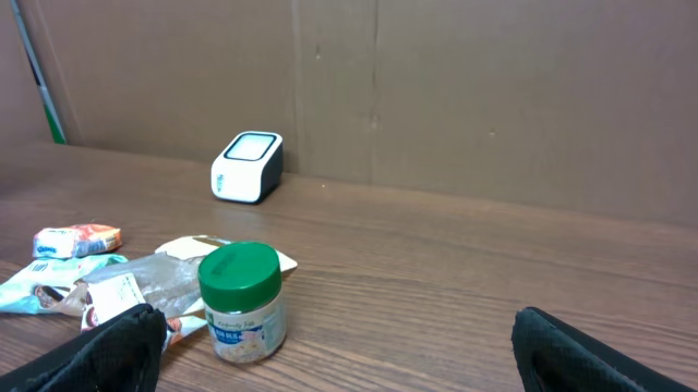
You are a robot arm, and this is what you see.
A grasp on the green-lidded jar requires a jaw opening of about 60 millimeters.
Looking through the camera, the green-lidded jar is about 287 millimeters away.
In the real world, the longest dimension of the green-lidded jar is about 102 millimeters.
